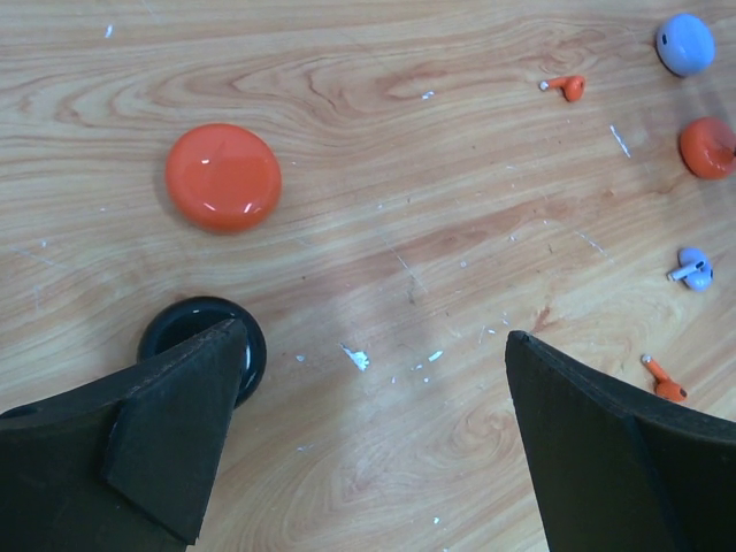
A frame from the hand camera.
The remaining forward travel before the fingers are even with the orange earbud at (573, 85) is 215mm.
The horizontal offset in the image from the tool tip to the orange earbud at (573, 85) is 130mm right.
